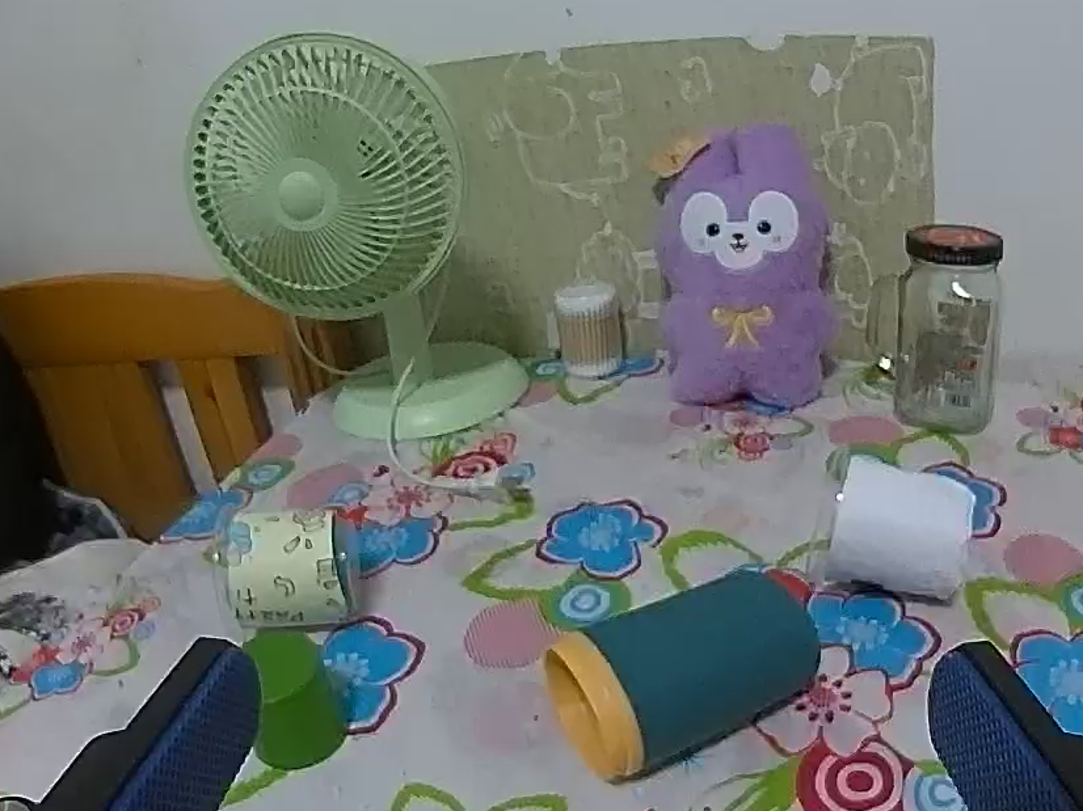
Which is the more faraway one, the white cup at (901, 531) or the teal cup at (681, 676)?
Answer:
The white cup, it's more distant.
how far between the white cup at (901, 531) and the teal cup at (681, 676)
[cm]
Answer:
They're about 14.2 cm apart.
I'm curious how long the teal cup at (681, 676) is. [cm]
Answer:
close to 12.2 cm
